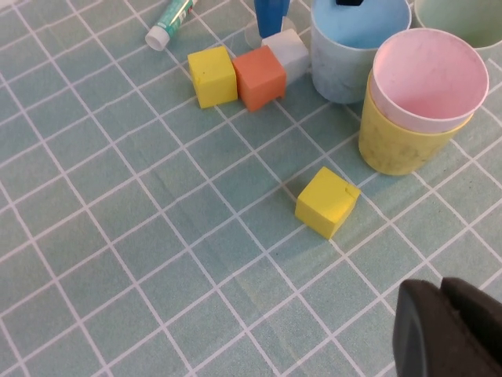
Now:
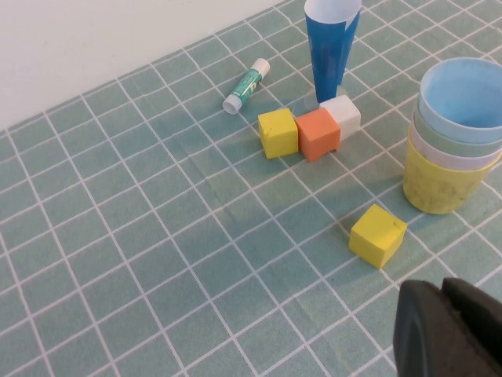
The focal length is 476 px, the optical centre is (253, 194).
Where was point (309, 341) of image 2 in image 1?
[250, 326]
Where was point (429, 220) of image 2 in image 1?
[384, 181]
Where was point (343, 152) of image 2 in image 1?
[289, 99]
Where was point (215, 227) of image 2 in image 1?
[140, 194]
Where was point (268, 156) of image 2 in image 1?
[202, 105]
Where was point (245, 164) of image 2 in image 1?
[174, 115]
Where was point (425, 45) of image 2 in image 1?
out of view
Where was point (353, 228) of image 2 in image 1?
[300, 197]
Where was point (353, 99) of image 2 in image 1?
[301, 33]
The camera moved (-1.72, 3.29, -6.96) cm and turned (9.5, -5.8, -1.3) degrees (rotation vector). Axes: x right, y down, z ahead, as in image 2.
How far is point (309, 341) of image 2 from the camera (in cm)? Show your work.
Match in image 1: (250, 326)
Lens distortion: small
Corrected for the turn = (250, 326) rotated by (-9.5, 5.8, 1.3) degrees = (296, 417)
Parallax in y = 417 − 341 = 76 px
Pixels from centre = 417 − 194 = 223 px
Depth = (focal length × move down − pixels from centre × move ahead) / parallax = (476 × 3.29 − 223 × (-6.96)) / 76 = (1566.04 − (-1552.08)) / 76 = 3118.12 / 76 = 41.0 cm
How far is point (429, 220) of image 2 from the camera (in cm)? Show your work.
Match in image 1: (384, 181)
Lens distortion: small
Corrected for the turn = (384, 181) rotated by (-9.5, 5.8, 1.3) degrees = (439, 265)
Parallax in y = 265 − 220 = 45 px
Pixels from centre = 265 − 194 = 71 px
Depth = (focal length × move down − pixels from centre × move ahead) / parallax = (476 × 3.29 − 71 × (-6.96)) / 45 = (1566.04 − (-494.16)) / 45 = 2060.2 / 45 = 45.8 cm
